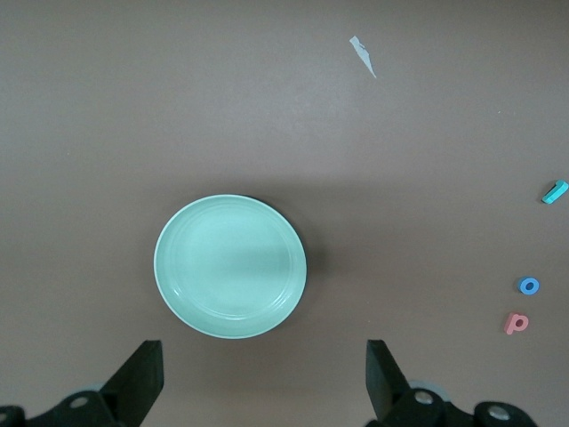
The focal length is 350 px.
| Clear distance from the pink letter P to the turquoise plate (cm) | 29.2 cm |
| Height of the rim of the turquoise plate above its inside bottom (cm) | 2.1 cm |
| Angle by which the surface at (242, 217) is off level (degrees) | 4 degrees |
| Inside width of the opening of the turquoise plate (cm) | 18.7 cm |
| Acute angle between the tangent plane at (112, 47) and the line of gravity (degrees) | 90 degrees |
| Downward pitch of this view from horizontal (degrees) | 78 degrees |
